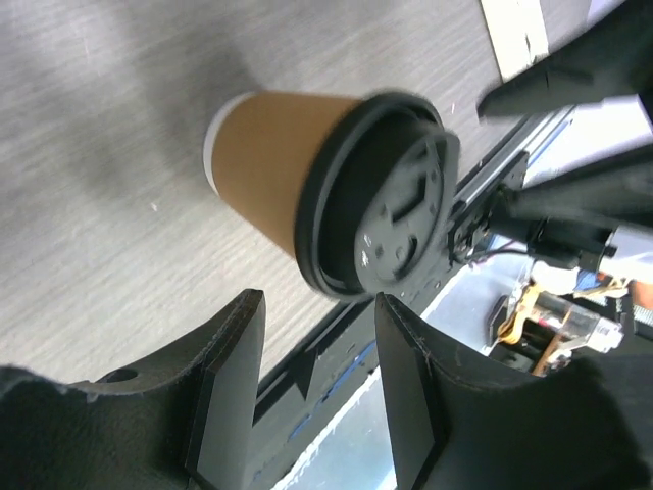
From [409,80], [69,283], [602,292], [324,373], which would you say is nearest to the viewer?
[69,283]

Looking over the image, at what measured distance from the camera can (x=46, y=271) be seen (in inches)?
6.48

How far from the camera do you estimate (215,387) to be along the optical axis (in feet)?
0.269

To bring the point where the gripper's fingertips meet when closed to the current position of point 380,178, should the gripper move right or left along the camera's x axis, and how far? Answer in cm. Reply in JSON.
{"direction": "right", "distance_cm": 2.1}

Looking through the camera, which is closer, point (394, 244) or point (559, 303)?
point (394, 244)

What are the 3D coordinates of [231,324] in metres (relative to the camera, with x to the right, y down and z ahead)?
(-0.025, 0.020, 0.105)

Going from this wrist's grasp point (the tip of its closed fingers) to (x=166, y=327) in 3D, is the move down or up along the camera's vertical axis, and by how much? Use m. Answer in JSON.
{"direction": "down", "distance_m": 0.026}

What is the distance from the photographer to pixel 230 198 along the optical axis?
0.189 meters

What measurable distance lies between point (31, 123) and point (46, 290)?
0.069 meters

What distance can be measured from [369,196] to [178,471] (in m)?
0.095

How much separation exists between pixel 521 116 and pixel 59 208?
19.6 centimetres

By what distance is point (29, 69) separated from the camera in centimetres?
13.6

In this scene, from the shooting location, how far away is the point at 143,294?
203 millimetres

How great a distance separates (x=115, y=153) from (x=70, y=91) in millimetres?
28

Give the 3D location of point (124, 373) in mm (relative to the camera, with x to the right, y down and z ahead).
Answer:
(-36, 23, 71)

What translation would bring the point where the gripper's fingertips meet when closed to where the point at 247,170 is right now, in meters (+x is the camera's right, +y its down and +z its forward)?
(-0.030, -0.050, 0.016)

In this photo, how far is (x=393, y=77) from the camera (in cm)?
28.3

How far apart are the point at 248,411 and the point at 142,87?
0.135 metres

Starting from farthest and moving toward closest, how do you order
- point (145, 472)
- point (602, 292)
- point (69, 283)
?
point (602, 292) > point (69, 283) > point (145, 472)

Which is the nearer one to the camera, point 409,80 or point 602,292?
point 409,80

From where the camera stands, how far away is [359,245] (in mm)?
140

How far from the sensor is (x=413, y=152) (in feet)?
0.466

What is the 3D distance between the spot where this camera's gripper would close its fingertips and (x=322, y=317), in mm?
196

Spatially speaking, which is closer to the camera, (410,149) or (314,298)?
(410,149)

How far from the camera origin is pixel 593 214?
0.491ft

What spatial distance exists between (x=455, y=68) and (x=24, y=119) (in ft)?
1.037

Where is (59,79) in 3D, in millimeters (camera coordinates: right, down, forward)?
(-97, -61, 143)
